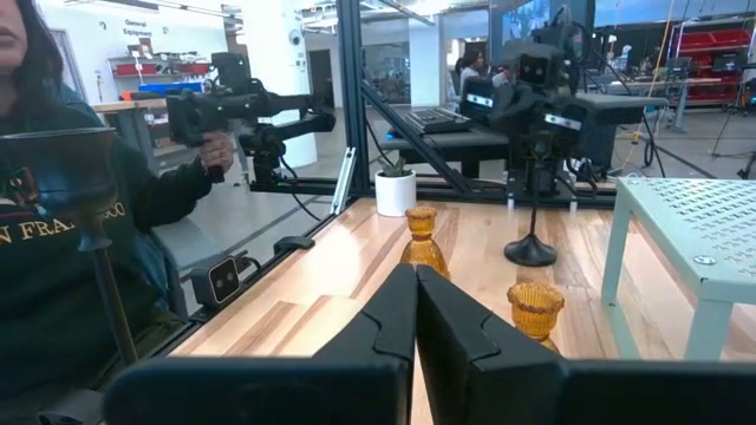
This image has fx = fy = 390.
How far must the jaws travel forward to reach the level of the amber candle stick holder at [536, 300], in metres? Roughly 0.139 m ahead of the tips.
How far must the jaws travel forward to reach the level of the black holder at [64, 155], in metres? Roughly 0.040 m ahead of the tips.
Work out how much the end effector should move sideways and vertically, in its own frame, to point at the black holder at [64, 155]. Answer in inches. Shift 4.9 in left and 1.1 in up.
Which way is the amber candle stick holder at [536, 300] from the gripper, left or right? From what I can see, right.
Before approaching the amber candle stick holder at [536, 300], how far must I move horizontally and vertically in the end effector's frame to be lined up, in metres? Shift 0.102 m right and 0.097 m down.
